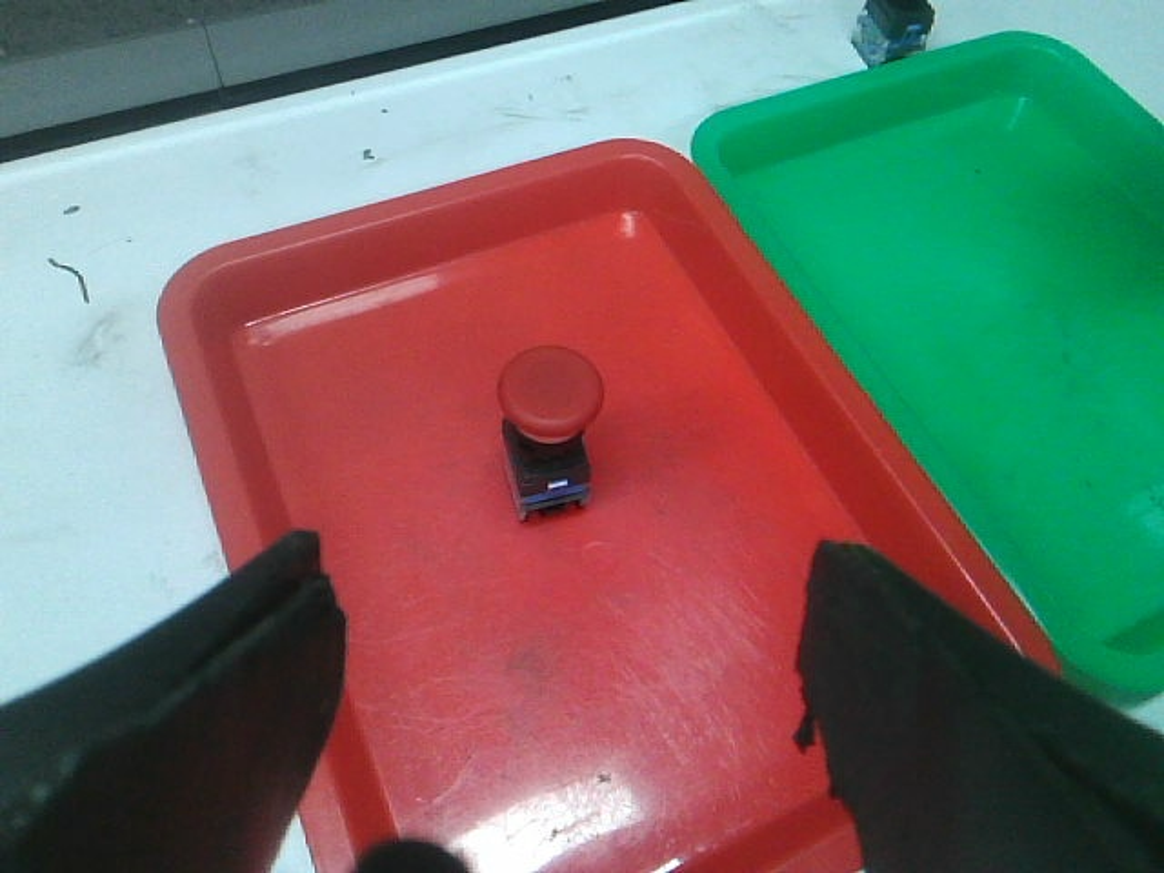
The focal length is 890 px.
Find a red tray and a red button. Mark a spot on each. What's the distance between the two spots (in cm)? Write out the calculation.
Red tray: at (571, 699), depth ≈ 33.0 cm
Red button: at (548, 390), depth ≈ 31.5 cm
Offset in the image plane ≈ 11.4 cm
Depth offset = 33.0 − 31.5 = 1.5 cm
Straight-line distance = √(offset in the image plane² + depth offset²) = √(11.4² + 1.5²) = 11.5 cm
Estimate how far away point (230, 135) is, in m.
0.48
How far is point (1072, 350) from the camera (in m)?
0.44
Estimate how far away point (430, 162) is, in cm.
48.3
